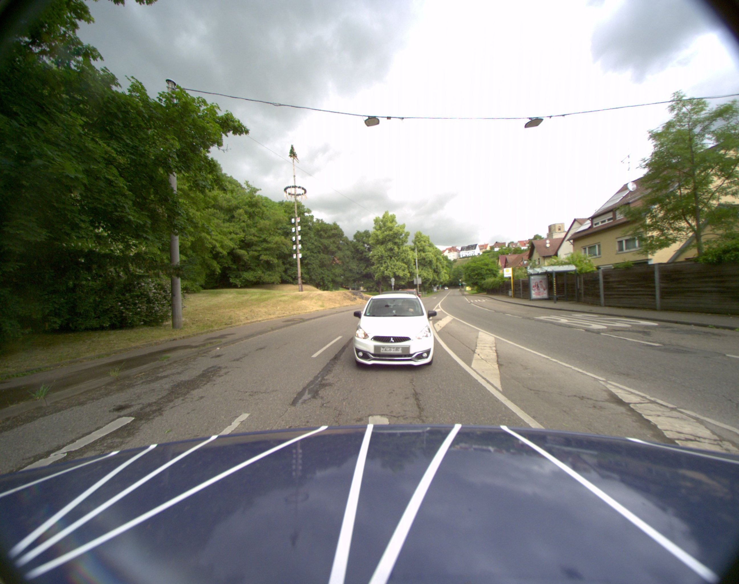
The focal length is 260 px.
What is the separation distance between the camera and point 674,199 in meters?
10.5

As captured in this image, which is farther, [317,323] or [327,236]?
[327,236]

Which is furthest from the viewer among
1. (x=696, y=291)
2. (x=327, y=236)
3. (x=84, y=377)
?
(x=327, y=236)

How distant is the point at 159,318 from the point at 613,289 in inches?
848

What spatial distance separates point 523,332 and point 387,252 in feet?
120

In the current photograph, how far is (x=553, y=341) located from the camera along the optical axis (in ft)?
26.2

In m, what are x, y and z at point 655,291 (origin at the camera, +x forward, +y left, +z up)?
(11.48, -12.58, 0.16)

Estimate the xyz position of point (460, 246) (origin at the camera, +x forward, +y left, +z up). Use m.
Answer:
(37.40, -12.83, 6.99)

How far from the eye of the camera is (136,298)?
10303 mm

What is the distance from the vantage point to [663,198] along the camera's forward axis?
34.7 ft

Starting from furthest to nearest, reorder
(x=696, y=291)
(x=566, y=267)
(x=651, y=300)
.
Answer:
(x=566, y=267)
(x=651, y=300)
(x=696, y=291)

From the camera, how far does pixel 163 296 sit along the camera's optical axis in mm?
11341

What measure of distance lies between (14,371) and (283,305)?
47.4 feet

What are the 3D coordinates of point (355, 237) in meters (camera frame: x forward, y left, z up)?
(66.60, 3.92, 14.78)

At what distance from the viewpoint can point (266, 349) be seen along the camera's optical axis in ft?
26.4

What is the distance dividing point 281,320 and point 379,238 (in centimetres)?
3293

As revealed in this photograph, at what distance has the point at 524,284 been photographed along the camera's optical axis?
2619cm

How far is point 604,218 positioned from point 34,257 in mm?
38362

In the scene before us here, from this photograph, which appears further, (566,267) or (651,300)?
(566,267)

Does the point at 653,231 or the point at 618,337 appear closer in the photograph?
the point at 618,337

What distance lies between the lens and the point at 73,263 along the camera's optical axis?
6.45 metres

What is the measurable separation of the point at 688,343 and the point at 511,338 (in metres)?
4.11

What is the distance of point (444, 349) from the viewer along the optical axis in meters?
7.19
